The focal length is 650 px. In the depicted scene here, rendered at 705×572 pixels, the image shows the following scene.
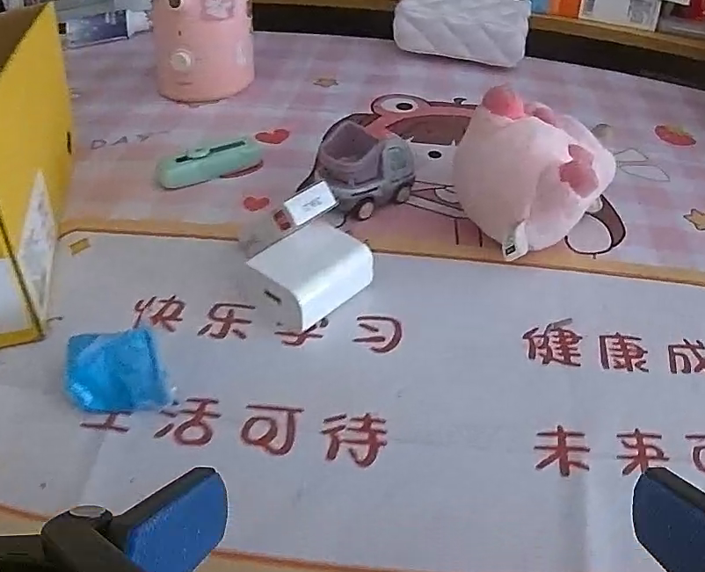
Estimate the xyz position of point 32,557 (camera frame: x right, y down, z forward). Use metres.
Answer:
(-0.047, 0.038, 0.081)

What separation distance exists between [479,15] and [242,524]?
0.494 m

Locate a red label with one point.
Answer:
(297, 212)

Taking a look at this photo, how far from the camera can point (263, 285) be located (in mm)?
315

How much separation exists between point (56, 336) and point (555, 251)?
279mm

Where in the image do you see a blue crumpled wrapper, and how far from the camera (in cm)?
(117,369), 26.9 cm

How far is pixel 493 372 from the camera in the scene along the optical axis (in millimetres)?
297

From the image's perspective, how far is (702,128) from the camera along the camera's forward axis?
0.523 m

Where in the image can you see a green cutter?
(208, 161)

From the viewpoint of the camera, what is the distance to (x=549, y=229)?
1.091 ft

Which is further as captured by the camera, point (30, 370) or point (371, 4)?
point (371, 4)

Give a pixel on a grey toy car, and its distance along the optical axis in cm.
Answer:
(366,170), 37.3 cm

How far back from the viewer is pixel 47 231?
348 mm

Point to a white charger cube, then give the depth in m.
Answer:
(308, 269), 0.311 m

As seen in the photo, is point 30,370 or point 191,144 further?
point 191,144

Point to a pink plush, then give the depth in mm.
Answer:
(534, 170), 326 mm

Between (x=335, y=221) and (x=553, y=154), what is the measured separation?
13.3cm

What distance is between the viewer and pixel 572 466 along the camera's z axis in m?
0.256

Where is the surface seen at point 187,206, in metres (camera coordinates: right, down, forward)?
(-0.103, -0.050, 0.401)

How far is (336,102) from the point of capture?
519 mm

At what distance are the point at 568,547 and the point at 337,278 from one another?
0.531ft

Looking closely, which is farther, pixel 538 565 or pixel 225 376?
pixel 225 376

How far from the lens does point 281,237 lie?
13.28 inches
